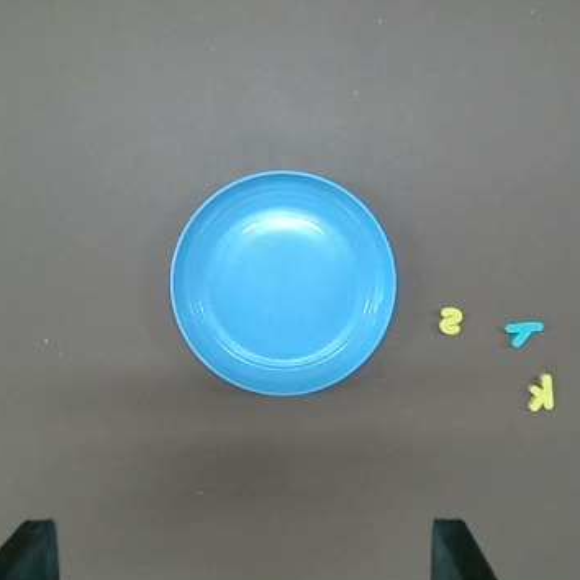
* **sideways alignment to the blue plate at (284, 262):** Right 0.007 m
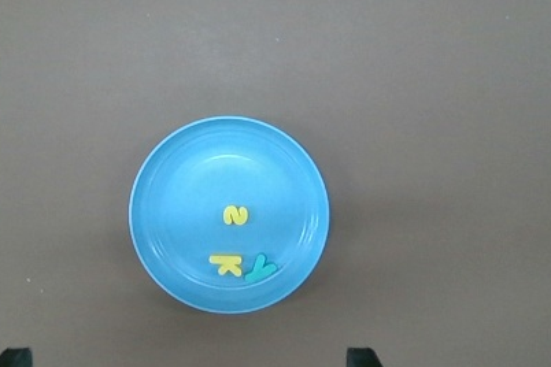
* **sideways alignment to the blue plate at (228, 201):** Right 0.013 m
